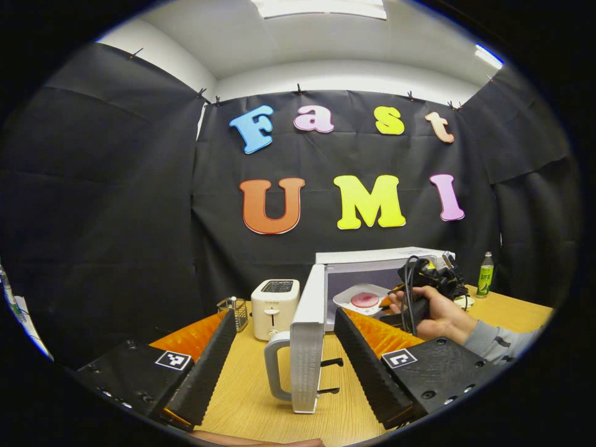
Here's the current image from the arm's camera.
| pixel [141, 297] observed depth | 54 cm |
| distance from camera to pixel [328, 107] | 95 cm |
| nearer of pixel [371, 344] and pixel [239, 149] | pixel [371, 344] |
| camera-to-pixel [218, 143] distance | 93 cm |
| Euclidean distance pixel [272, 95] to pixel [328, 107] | 36 cm |
